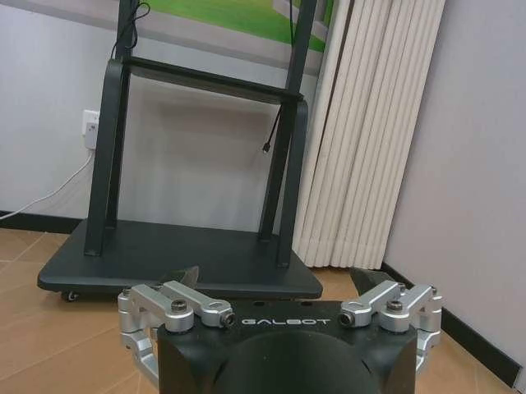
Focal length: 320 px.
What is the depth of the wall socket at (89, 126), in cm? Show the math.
Real span: about 12.5 cm
Endpoints: (88, 148), (91, 110)
Apparent span = sqrt((91 - 88)^2 + (148 - 110)^2) = 38 px
Distance = focal length * real span / apparent span = 320 * 12.5 / 38 = 105.3 cm
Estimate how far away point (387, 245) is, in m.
1.245
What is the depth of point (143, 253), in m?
0.882
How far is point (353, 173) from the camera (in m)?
1.112
